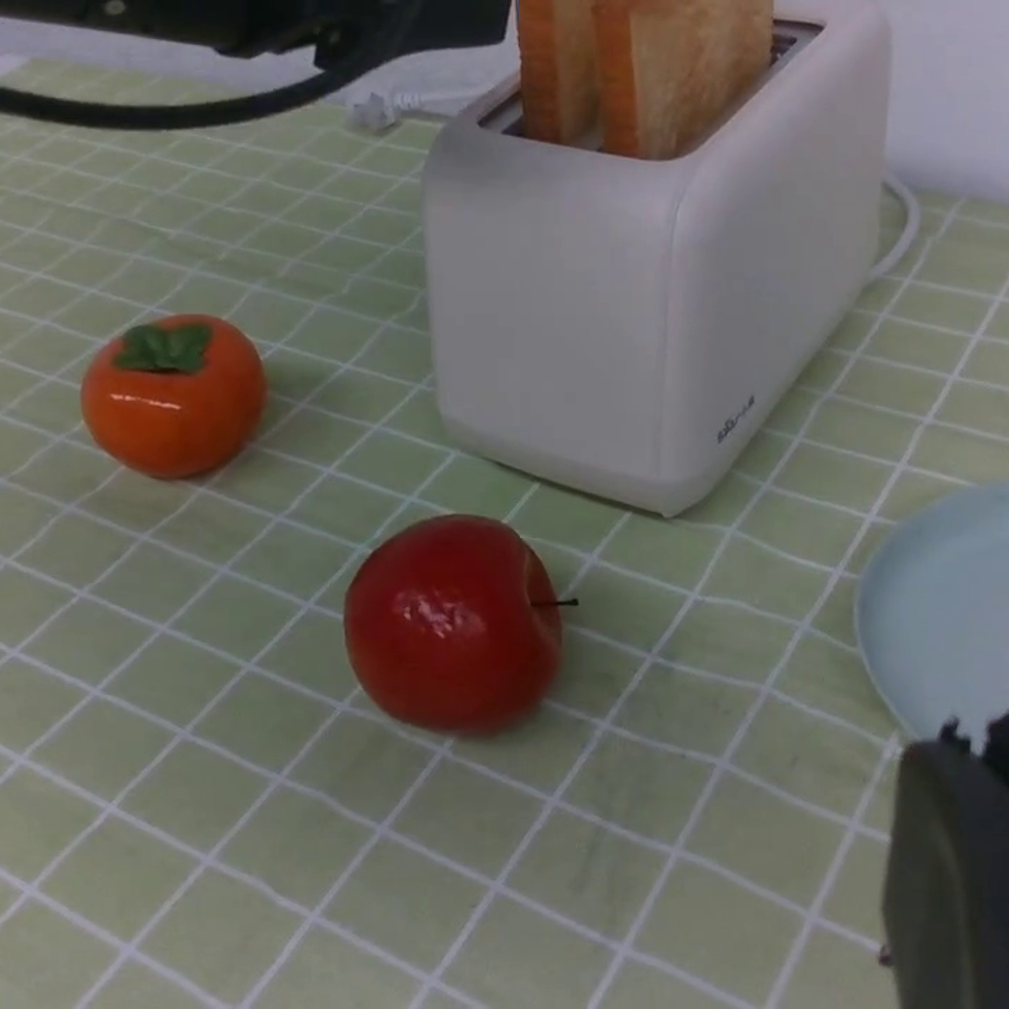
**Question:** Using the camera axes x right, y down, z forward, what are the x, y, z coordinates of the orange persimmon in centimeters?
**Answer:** -14.3, -7.1, 59.7

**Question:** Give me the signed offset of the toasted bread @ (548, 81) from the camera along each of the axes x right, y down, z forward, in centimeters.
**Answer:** 2.6, -16.9, 48.2

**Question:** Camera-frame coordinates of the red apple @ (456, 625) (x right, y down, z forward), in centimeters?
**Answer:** -0.8, 3.4, 44.3

